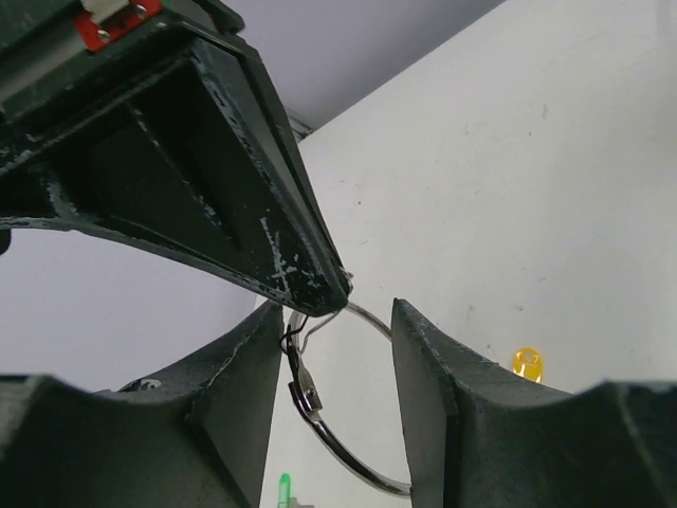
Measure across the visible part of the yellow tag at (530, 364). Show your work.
Actual size ~ 2.1 cm
Edge pixels: (513, 362), (542, 366)
Size in the image = sqrt((542 - 513)**2 + (366 - 362)**2) = 29 px
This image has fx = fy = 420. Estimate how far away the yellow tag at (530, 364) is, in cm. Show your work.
Distance = focal length * actual size / size in the image = 420 * 2.1 / 29 = 30.4 cm
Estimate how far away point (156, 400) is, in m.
0.061
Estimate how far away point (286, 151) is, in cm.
12.7
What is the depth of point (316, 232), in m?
0.123
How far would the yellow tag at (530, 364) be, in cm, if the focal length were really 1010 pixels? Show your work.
Distance = focal length * actual size / size in the image = 1010 * 2.1 / 29 = 73.1 cm
